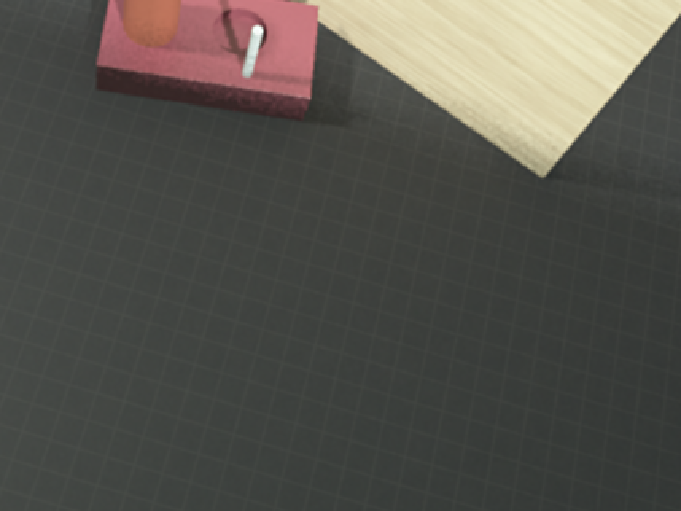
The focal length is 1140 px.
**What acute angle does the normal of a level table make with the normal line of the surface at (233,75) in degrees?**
1°

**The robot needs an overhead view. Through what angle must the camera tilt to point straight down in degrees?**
25°

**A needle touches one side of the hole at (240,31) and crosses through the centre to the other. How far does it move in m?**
0.03 m

